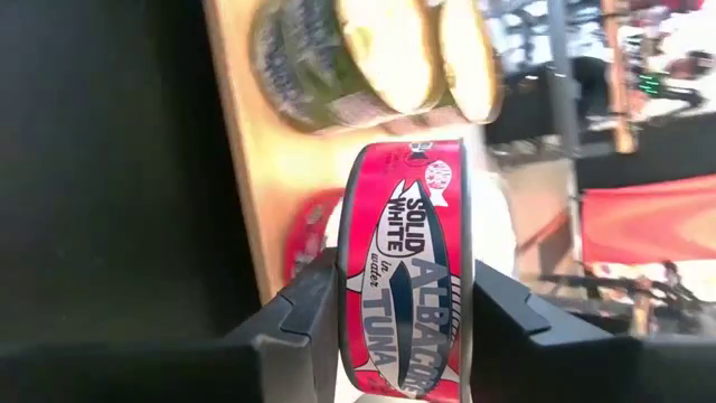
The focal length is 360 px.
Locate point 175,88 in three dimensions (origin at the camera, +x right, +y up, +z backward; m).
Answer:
(-0.104, 0.062, -0.198)

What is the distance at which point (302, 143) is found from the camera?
0.208 m

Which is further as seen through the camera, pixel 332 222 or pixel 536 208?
pixel 536 208

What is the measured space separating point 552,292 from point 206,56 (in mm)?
3825

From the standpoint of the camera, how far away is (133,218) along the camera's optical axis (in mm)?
179

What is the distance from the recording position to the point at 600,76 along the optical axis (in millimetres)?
2536

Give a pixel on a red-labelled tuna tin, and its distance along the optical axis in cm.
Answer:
(405, 269), 8.3 cm

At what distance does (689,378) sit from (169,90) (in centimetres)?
22.5

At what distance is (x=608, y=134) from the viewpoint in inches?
100.78

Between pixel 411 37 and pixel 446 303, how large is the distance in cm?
15.1

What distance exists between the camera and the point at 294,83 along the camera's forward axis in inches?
6.69

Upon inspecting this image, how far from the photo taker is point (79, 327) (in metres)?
0.160

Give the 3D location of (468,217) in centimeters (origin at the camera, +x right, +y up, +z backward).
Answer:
(2.4, -0.4, -8.6)

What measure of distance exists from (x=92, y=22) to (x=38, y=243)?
0.104 m

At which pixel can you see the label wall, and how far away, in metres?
[403, 225], 0.086 metres

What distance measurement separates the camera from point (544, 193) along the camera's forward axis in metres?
3.589

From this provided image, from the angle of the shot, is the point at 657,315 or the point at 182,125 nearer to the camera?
the point at 182,125

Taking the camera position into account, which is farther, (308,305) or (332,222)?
(332,222)

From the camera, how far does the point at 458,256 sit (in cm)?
8.2
